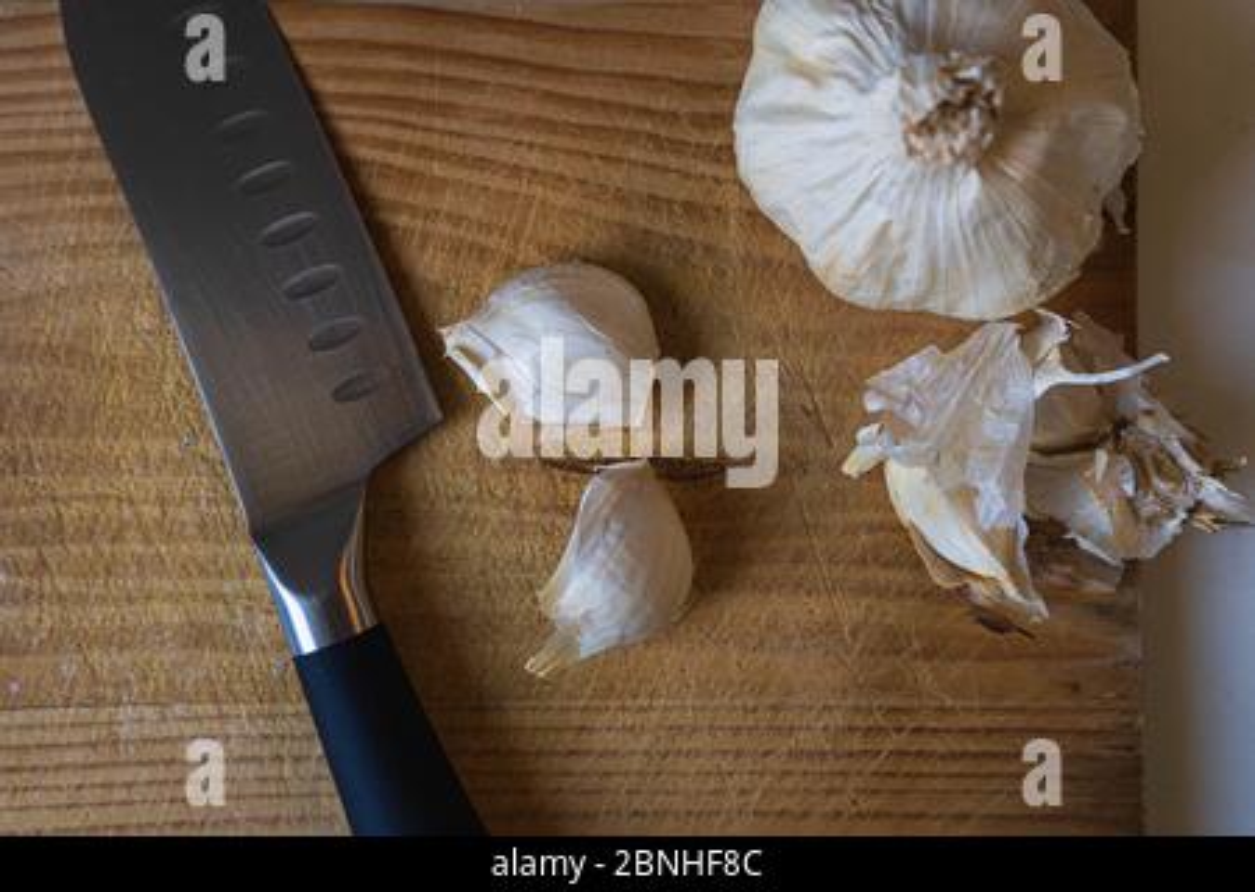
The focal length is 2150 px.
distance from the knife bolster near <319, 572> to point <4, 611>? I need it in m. 0.048 m or so.
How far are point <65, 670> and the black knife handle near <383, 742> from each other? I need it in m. 0.051 m
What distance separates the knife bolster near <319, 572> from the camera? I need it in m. Approximately 0.304 m.
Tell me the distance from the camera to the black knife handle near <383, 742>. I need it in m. Approximately 0.299 m.
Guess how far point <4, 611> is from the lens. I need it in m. It's roughly 0.313 m from the lens.
